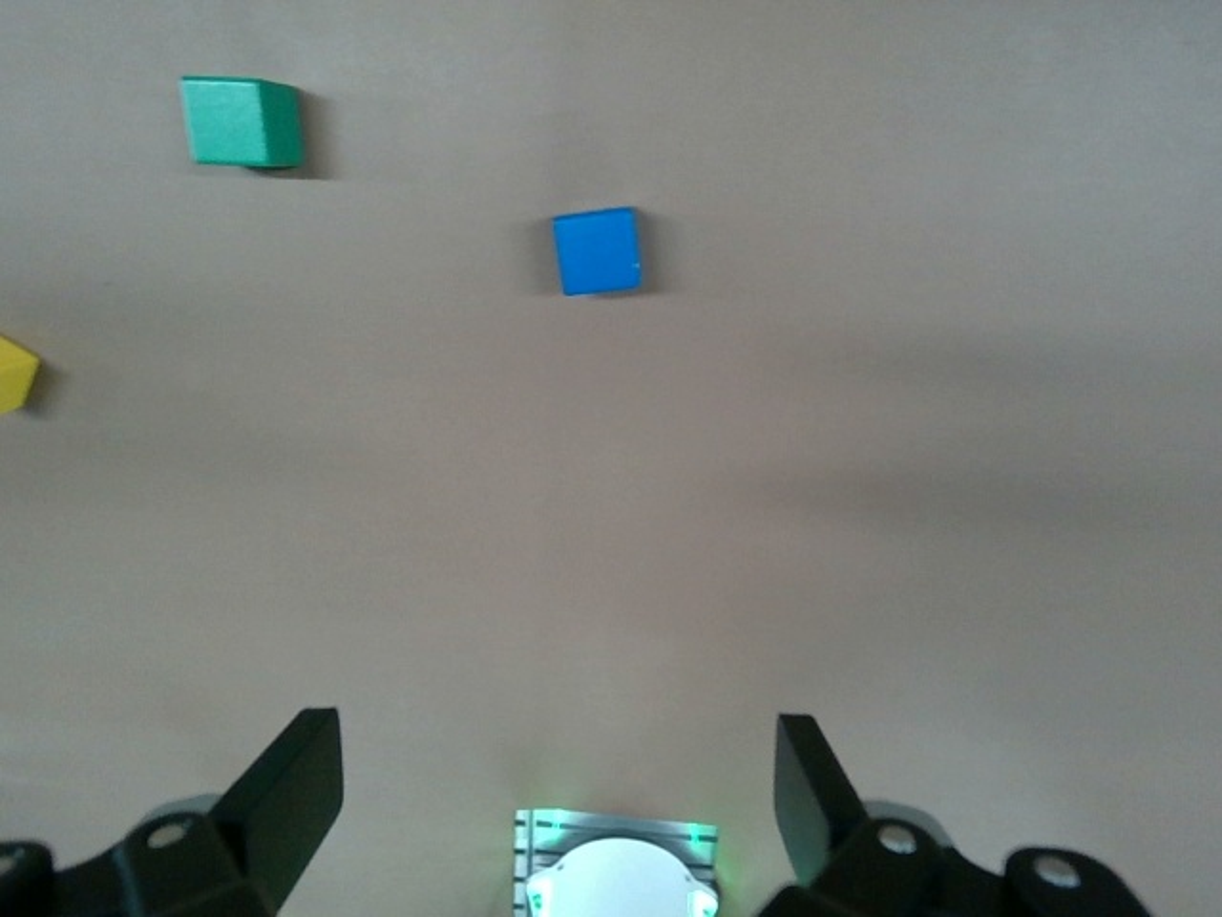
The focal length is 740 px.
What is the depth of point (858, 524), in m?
0.576
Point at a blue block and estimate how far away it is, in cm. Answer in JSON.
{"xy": [596, 243], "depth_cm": 46.6}
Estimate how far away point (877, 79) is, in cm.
46.4
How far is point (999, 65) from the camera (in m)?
0.457
